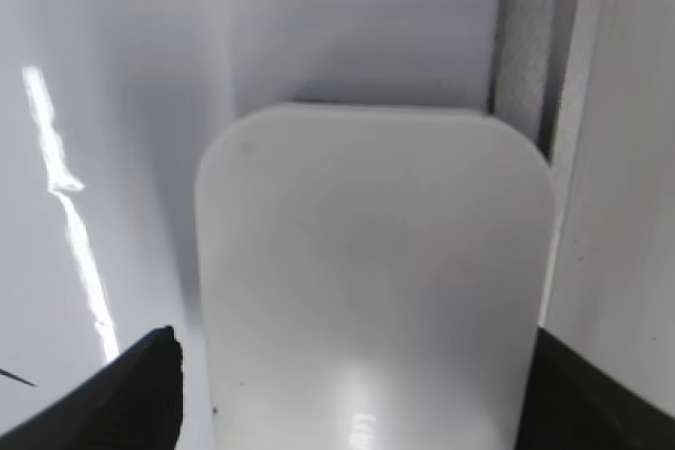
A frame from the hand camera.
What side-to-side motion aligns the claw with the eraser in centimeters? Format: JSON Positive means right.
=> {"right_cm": 0.5}
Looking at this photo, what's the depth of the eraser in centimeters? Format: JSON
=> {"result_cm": 9.8}
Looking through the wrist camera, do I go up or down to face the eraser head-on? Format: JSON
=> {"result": "up"}
